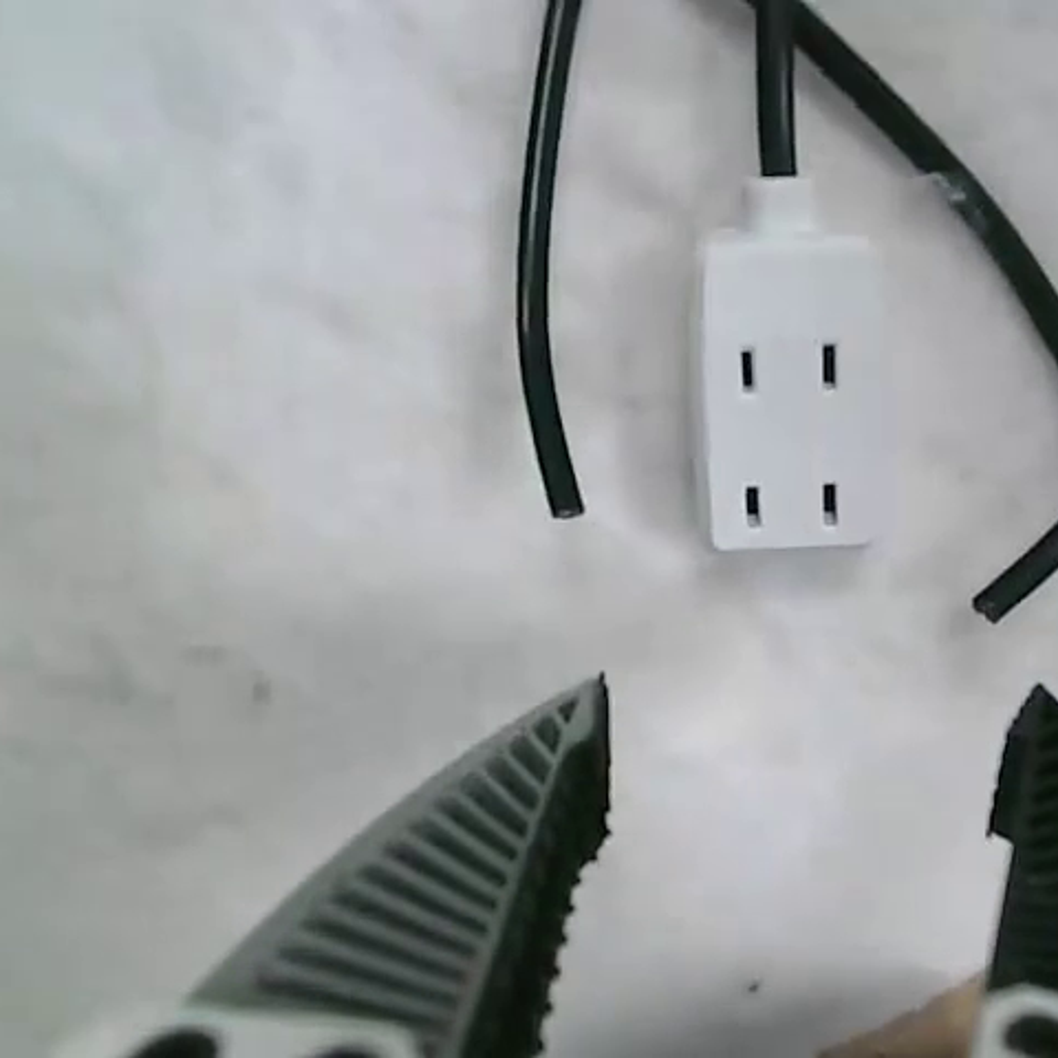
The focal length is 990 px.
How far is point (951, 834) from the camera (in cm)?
19.7
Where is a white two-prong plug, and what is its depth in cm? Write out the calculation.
Location: (792, 474)
Endpoints: (780, 180), (794, 545)
Apparent size = sqrt((794 - 780)**2 + (545 - 180)**2) = 365 px
True size ~ 6.0 cm
Depth = focal length * true size / apparent size = 990 * 6.0 / 365 = 16.3 cm
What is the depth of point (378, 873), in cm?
9.1
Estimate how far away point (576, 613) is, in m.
0.186
